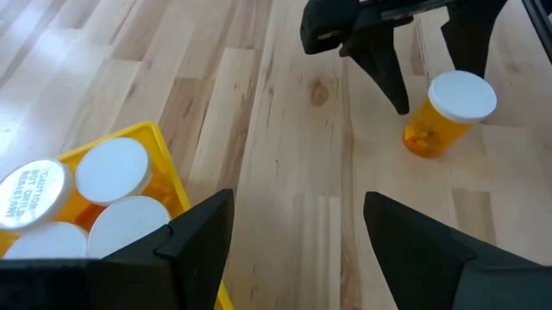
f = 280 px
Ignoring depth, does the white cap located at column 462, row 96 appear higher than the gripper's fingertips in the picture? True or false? True
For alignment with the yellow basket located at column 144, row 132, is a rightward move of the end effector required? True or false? False
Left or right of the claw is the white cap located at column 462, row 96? right
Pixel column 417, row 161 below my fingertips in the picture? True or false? False
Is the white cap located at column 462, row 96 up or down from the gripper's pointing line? up
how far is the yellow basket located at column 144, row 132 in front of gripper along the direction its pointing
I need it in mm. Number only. 101
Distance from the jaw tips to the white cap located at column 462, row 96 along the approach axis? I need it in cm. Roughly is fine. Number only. 11
